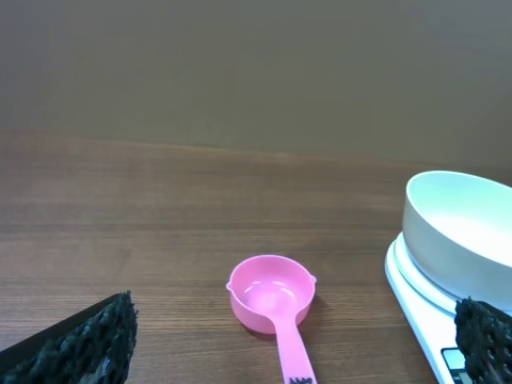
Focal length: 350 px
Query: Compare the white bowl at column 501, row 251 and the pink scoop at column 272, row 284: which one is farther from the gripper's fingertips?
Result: the white bowl
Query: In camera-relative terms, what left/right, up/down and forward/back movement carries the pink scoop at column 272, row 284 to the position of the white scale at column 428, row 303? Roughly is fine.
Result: right by 14 cm, down by 1 cm and back by 2 cm
